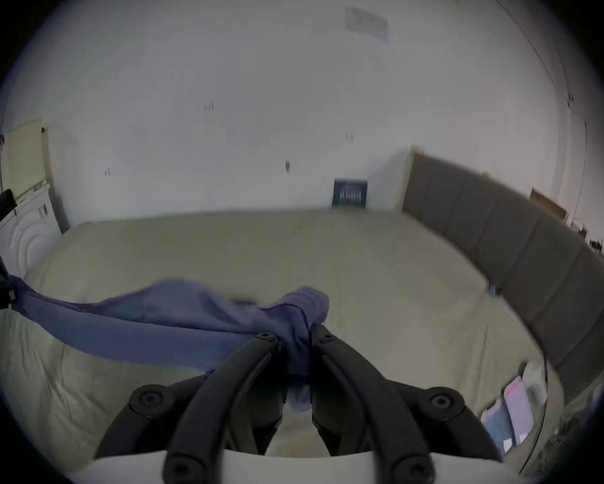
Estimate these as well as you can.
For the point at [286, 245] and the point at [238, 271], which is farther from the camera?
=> It would be the point at [286, 245].
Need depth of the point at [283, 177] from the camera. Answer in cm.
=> It's 79.5 cm away.
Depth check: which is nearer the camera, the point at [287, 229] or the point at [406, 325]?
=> The point at [406, 325] is closer to the camera.
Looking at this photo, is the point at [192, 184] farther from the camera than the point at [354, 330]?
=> yes
